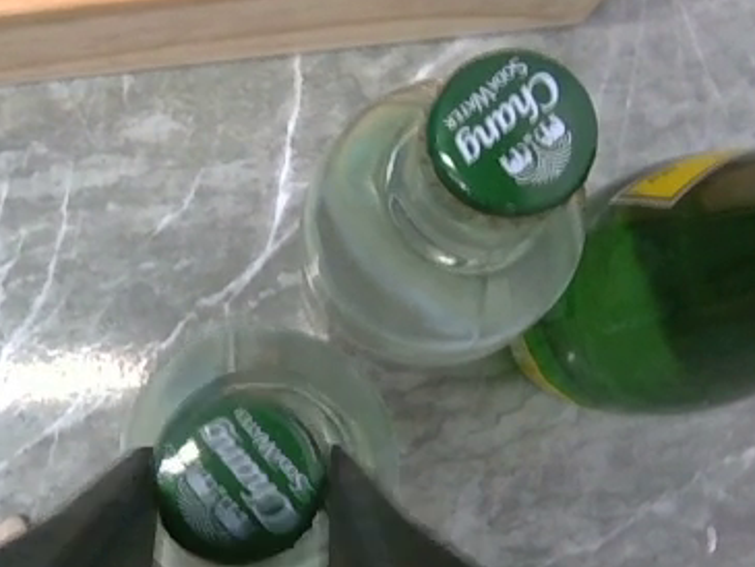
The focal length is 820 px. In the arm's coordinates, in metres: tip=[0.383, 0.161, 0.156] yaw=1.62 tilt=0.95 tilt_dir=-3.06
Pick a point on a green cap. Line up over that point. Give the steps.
Green cap: pixel (240, 472)
Going straight down, the gripper lands at: (239, 470)
Gap right in the picture ≈ 0.003 m
Gap up in the picture ≈ 0.001 m
Picture right, in the arm's axes = (cos(yaw), sin(yaw)) = (cos(1.62), sin(1.62)) = (-0.049, 0.999)
Picture up, in the arm's axes = (-sin(yaw), cos(yaw)) = (-0.999, -0.049)
Move = gap right × picture right + gap up × picture up = 0.003 × (-0.049, 0.999) + 0.001 × (-0.999, -0.049) = (-0.001, 0.003) m
Target = tip + move = (0.383, 0.161) + (-0.001, 0.003) = (0.382, 0.164) m
Length of the move = √((-0.001)² + 0.003²) = 0.003 m
Lined up to begin with (within 0.02 m)? 0.003 < 0.02, so yes
